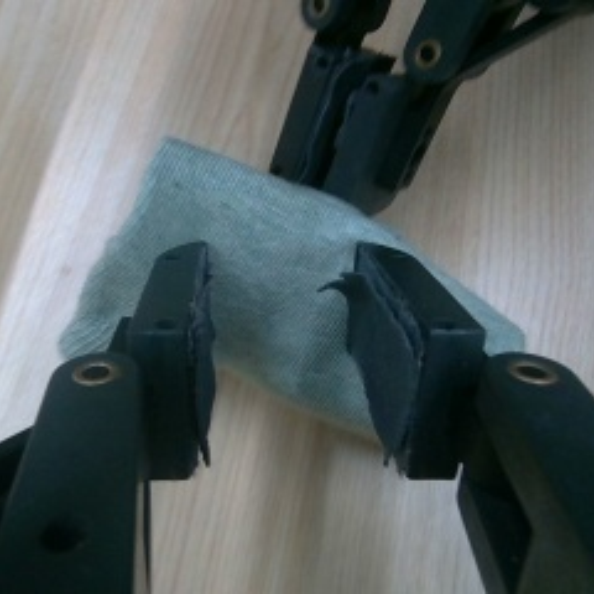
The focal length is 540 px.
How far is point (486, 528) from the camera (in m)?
0.07
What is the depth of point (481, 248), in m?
0.14
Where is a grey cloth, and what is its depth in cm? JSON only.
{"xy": [280, 231], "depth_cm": 9.6}
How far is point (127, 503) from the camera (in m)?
0.05
